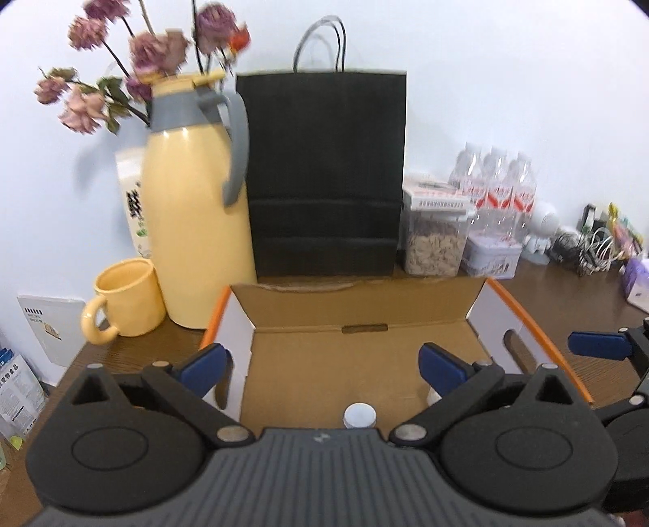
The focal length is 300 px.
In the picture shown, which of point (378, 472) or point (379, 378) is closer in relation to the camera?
point (378, 472)

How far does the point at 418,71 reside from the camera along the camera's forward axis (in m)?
0.448

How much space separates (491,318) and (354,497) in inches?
14.03

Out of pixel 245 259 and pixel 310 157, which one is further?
pixel 310 157

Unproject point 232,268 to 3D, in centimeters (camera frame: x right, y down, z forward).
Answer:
(-11.1, -0.3, 36.2)

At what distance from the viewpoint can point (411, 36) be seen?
16.29 inches

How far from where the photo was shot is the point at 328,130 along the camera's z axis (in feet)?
1.342

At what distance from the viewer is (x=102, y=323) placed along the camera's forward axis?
0.351m

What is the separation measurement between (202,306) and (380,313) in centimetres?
22.4

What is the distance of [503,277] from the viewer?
1.609ft

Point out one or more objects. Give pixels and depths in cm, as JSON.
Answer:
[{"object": "white-capped bottle", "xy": [359, 416], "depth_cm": 25.2}, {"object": "cardboard box", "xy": [357, 308], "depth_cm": 36.4}]

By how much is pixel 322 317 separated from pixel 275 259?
0.169m

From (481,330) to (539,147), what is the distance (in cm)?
46.8

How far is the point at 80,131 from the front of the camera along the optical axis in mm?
279

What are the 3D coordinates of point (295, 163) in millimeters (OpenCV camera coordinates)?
(-41, -160, 433)

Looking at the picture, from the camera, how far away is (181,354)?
1.096 ft

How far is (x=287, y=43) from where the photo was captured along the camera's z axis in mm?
425

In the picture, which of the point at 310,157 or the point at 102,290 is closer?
the point at 102,290
